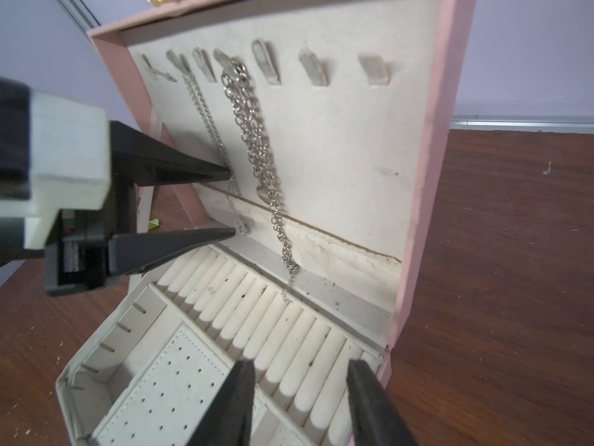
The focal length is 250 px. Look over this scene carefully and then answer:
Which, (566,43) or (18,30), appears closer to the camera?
(566,43)

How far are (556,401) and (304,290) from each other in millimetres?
194

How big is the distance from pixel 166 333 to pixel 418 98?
27.9 centimetres

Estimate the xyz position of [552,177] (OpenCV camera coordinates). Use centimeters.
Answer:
(27.5, -4.6, 28.0)

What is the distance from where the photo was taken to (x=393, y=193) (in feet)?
0.379

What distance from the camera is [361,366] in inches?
3.19

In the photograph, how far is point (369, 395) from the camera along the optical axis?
2.69 inches

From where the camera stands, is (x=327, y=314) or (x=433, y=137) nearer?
(x=433, y=137)

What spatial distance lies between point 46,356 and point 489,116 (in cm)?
69.2

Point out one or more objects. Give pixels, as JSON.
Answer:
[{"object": "ring rolls", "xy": [264, 320]}, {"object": "jewelry chain", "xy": [256, 142]}]

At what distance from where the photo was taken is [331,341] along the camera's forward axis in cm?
18.3

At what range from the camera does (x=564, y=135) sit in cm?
30.4

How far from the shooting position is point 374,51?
0.085 metres

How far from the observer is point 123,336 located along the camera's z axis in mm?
239

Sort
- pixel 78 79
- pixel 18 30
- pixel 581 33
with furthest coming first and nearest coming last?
pixel 78 79
pixel 18 30
pixel 581 33

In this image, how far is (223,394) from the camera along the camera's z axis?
0.076 meters

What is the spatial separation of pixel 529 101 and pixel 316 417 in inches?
16.10

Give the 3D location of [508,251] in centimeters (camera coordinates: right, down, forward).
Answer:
(20.5, 2.5, 25.0)
